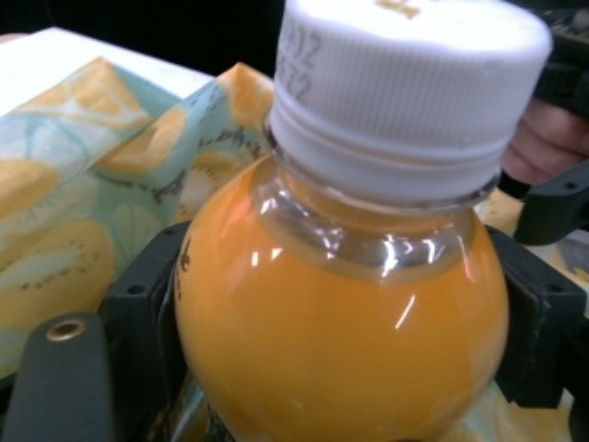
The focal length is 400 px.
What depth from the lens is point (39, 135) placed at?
8.4cm

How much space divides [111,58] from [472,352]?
18.37 inches

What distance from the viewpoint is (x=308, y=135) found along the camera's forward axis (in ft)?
0.176

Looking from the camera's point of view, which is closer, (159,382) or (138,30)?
(159,382)

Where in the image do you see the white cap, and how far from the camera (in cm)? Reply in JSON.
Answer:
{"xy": [407, 87], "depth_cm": 4.6}

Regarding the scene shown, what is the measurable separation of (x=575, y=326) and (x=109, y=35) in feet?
4.837

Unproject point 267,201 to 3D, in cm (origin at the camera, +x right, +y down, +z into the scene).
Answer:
(-0.4, -0.3, 6.5)

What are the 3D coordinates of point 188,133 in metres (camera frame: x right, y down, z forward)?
(-0.033, -0.027, 0.122)

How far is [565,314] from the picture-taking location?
68 mm

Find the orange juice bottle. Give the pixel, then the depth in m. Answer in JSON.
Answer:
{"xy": [339, 341], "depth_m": 0.058}

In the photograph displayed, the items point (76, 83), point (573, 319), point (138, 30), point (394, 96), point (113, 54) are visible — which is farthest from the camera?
point (138, 30)

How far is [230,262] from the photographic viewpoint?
0.064 m

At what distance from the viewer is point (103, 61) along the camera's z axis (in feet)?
0.363

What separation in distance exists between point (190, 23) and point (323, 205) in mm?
1264

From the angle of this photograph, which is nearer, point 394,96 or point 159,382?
point 394,96

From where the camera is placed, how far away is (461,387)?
63 mm

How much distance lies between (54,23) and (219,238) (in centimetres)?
147.7

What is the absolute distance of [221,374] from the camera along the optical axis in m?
0.066

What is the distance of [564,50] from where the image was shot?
173mm
